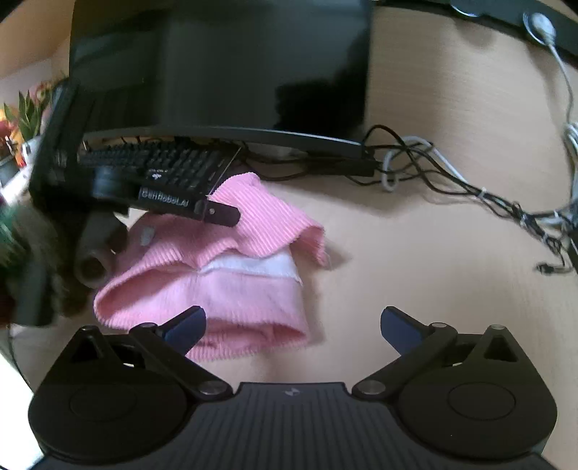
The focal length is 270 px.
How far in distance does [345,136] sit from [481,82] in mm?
278

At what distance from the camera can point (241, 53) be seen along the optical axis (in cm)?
24.0

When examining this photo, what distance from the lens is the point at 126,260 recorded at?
0.178m

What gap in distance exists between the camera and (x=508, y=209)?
0.325 metres

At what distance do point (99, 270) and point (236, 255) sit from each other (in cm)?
10.6

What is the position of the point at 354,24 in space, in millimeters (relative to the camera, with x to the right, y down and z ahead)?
(57, -205, 178)

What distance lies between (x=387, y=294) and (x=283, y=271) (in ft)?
0.321

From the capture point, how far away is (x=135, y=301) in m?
0.170

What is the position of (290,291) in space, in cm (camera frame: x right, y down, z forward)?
(-0.1, 3.1, 19.2)

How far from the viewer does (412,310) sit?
211 millimetres

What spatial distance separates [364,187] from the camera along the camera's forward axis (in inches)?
15.07

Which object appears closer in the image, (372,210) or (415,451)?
(415,451)

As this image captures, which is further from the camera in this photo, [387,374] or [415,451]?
[387,374]

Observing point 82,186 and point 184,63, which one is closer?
point 82,186

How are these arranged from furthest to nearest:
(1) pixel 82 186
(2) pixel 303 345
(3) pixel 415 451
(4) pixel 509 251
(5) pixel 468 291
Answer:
1. (4) pixel 509 251
2. (5) pixel 468 291
3. (2) pixel 303 345
4. (1) pixel 82 186
5. (3) pixel 415 451

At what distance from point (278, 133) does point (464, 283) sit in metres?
0.250

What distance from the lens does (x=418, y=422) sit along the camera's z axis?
0.138 ft

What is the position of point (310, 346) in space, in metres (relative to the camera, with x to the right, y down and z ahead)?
(0.014, 0.072, 0.189)

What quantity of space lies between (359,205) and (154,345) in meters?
0.315

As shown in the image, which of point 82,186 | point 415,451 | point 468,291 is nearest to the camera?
point 415,451

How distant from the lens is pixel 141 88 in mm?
324

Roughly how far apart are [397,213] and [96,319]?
0.363 m

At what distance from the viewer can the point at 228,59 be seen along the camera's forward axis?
250 millimetres
